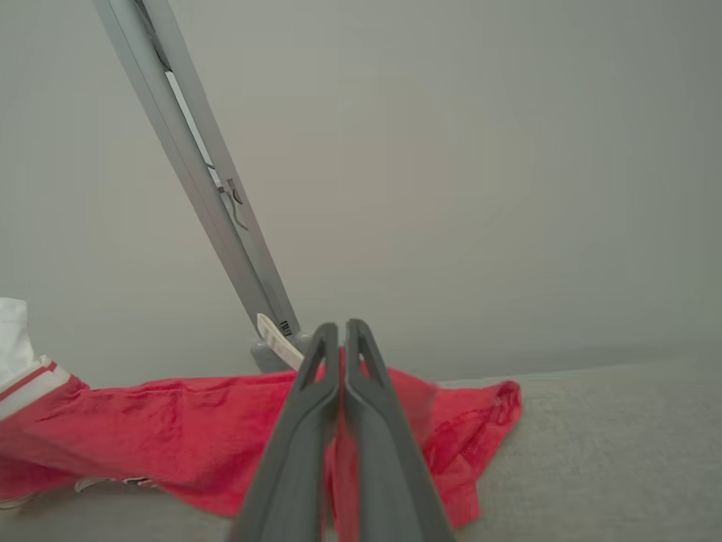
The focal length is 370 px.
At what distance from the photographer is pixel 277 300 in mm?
556

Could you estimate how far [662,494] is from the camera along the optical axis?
17.1cm

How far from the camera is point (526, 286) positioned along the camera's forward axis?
1.593ft

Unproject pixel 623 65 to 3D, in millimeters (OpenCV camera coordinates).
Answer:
(238, -186, 358)

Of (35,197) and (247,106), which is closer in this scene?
(247,106)

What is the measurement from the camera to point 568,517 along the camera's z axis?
171mm

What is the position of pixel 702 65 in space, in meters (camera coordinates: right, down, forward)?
(0.305, -0.183, 0.348)

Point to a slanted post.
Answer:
(195, 173)

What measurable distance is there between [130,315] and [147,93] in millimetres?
354

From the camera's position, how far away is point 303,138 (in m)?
0.43

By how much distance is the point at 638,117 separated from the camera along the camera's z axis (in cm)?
37.6

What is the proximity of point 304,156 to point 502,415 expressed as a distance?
344mm

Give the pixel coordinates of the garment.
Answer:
(172, 437)

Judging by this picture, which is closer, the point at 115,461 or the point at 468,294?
the point at 115,461

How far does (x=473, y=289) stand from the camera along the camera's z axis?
0.50 m

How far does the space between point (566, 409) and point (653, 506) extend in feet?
0.22

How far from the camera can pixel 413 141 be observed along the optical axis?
0.42 meters

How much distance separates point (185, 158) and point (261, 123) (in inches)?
4.27

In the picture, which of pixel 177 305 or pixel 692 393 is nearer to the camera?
pixel 692 393
